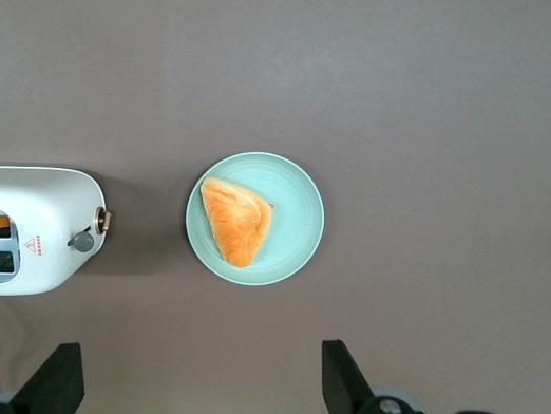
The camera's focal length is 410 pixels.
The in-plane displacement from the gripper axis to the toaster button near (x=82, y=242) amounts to 0.17 m to the left and 0.04 m down.
